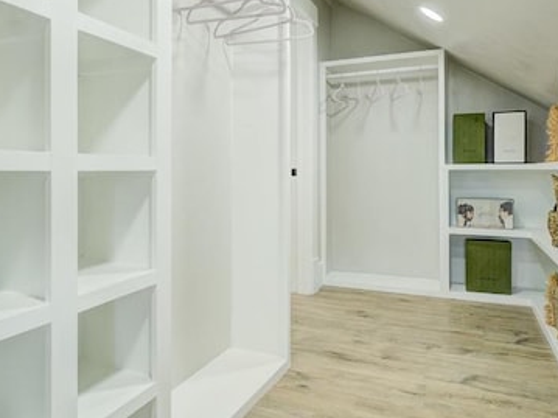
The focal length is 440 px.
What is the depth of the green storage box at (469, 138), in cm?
327.0
